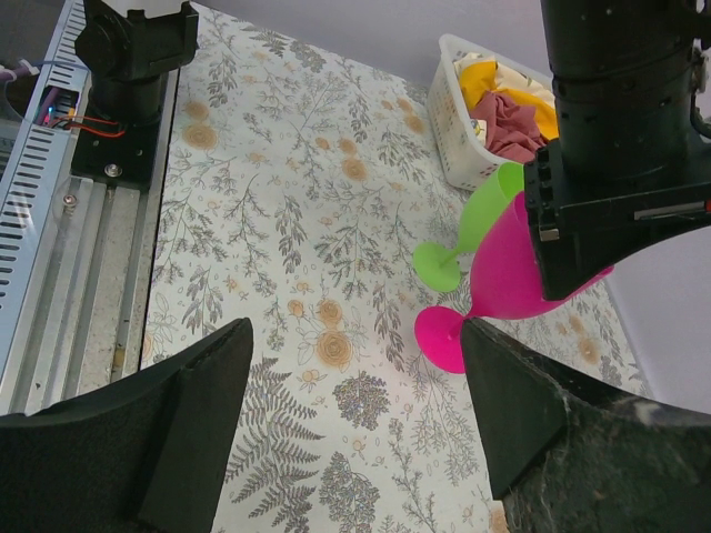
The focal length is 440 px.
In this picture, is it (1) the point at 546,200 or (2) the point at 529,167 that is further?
(2) the point at 529,167

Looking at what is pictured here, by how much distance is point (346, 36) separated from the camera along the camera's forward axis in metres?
0.744

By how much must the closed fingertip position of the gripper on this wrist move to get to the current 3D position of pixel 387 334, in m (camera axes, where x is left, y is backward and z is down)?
(-0.032, -0.344, 0.053)

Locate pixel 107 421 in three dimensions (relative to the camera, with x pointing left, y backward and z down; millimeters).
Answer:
(38, -65, 23)

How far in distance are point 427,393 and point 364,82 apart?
1.640ft

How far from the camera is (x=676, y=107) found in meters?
0.188

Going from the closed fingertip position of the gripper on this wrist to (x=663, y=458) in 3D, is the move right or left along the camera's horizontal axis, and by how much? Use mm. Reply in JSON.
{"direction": "right", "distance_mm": 37}

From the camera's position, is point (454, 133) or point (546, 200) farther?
point (454, 133)

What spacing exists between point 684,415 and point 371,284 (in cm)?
45.2

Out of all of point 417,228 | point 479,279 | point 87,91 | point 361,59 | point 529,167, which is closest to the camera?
point 529,167

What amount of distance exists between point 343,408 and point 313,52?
54.3cm

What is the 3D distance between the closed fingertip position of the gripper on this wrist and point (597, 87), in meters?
0.147

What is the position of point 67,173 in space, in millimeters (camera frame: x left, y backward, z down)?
(281, -413, -94)

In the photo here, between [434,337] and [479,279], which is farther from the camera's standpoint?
[434,337]

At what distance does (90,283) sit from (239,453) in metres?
0.197

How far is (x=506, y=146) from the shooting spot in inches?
23.90

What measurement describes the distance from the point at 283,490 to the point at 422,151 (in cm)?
51.8

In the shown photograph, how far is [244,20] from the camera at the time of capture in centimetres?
64.6

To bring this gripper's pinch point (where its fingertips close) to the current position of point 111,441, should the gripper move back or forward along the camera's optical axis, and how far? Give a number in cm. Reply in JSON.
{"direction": "back", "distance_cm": 8.4}

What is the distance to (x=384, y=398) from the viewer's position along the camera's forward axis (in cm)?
45.5

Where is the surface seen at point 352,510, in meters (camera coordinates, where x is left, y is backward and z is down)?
(0.006, -0.388, 0.214)

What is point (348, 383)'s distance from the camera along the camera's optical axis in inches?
17.48

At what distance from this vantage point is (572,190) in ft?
0.736

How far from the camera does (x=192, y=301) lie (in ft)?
1.349

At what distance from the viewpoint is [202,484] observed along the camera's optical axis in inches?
4.06

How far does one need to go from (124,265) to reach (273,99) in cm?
31.5

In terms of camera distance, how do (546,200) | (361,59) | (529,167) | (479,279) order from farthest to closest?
(361,59) > (479,279) > (529,167) > (546,200)
